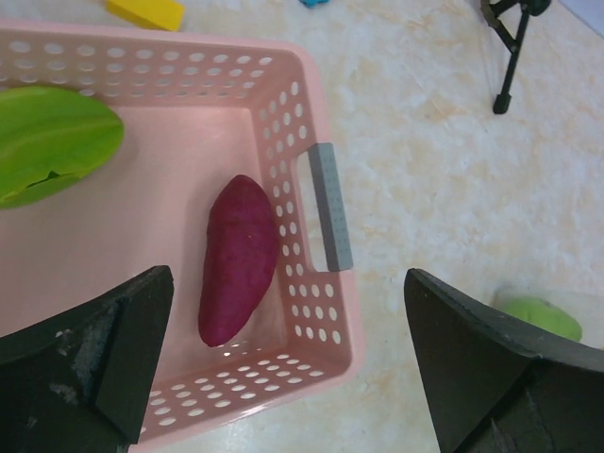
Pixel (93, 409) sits 9.0 centimeters from the camera.
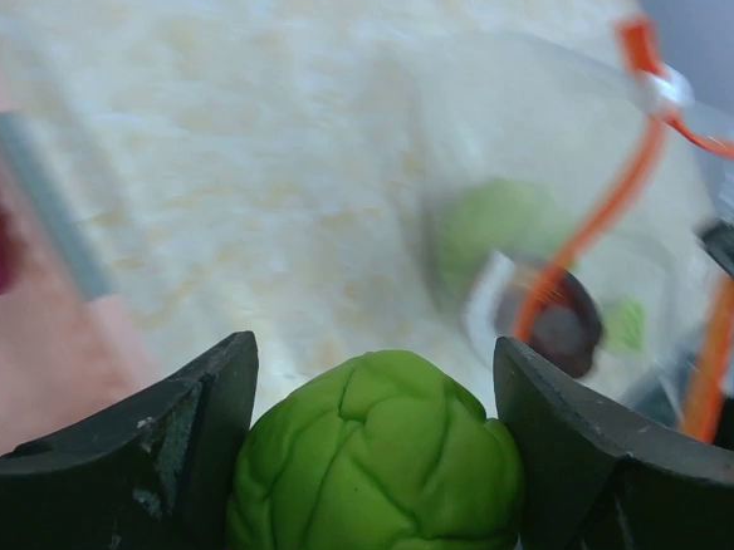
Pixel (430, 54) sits 44.5 centimeters from the camera.
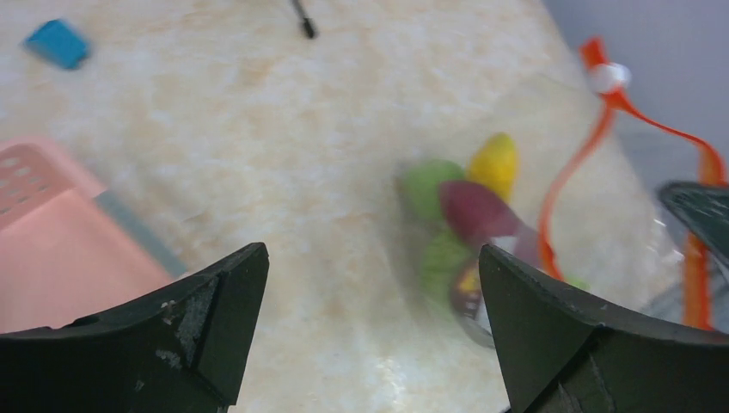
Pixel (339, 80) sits 45.5 centimeters from the camera.
